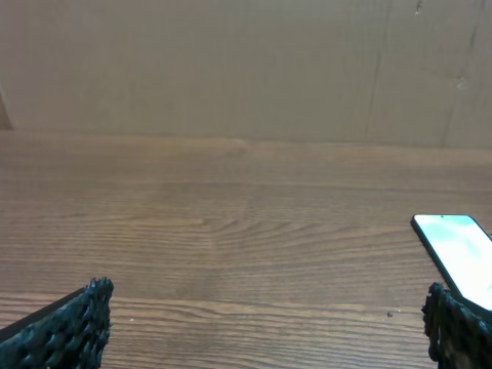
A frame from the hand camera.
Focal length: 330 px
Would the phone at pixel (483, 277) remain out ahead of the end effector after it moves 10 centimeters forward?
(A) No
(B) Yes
B
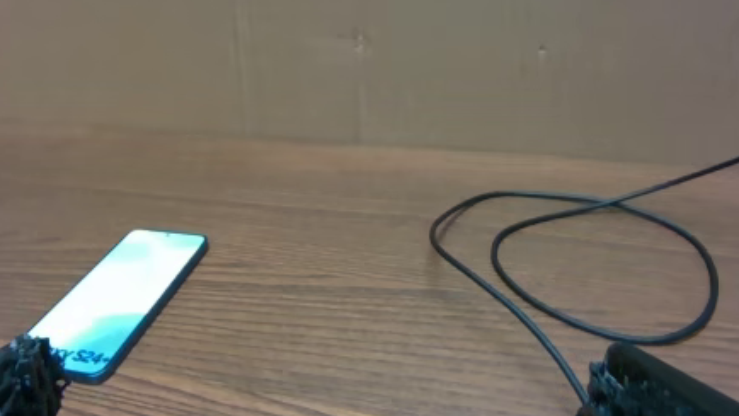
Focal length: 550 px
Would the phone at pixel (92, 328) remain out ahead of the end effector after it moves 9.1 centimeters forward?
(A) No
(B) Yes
B
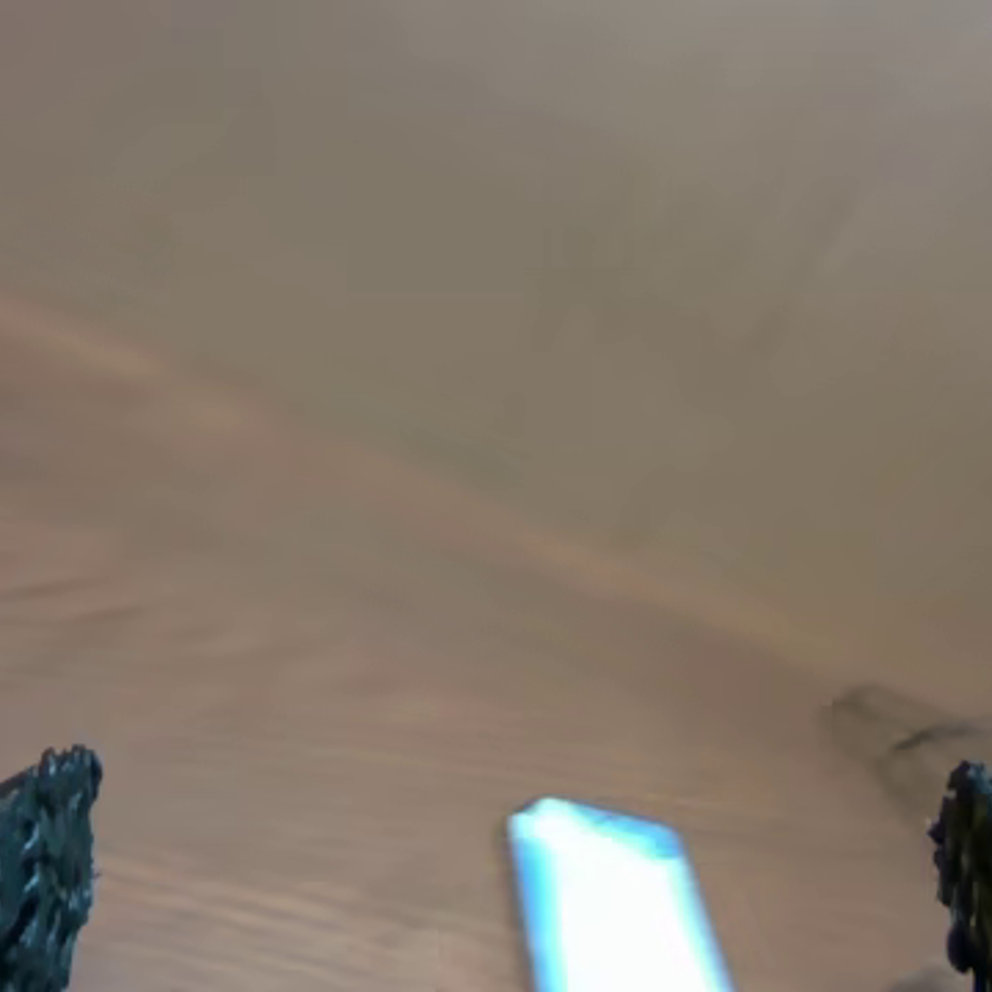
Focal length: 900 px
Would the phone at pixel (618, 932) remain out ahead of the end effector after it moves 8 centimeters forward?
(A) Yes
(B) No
A
